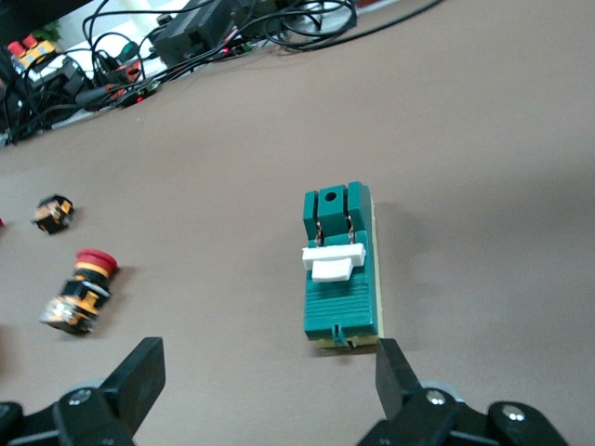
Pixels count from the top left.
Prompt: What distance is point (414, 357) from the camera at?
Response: 21.1 cm.

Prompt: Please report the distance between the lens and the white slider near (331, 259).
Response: 22.1 cm.

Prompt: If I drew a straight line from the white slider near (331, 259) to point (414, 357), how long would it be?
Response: 7.5 cm.

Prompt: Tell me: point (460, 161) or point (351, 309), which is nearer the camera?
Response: Point (351, 309).

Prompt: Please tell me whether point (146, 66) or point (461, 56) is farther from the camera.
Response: Point (146, 66).

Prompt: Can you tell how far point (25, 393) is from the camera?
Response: 31.1 cm.

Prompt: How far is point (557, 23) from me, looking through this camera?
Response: 35.6 cm.

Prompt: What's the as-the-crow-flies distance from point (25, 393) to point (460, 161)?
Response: 42.0 cm.

